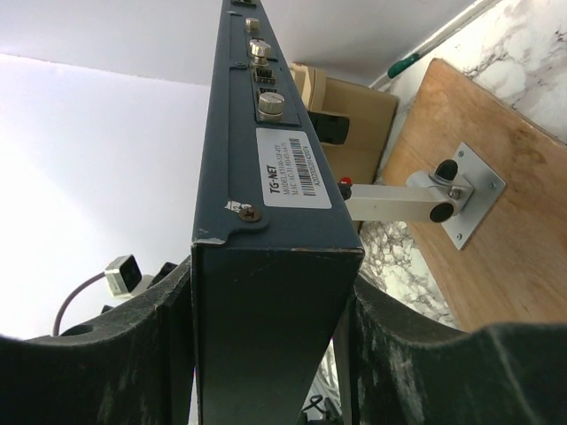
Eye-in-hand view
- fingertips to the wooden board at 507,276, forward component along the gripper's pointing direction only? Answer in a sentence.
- Looking down the gripper's axis, the fingertips are behind the wooden board at 507,276 by 3.8 in.
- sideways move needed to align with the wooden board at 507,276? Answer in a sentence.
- Relative to the jaws, the side-to-side position of the wooden board at 507,276 is 9.2 in to the right.
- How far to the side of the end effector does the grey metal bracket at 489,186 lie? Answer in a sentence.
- I need to move sideways to line up with the grey metal bracket at 489,186, and the move is 9.3 in to the right.
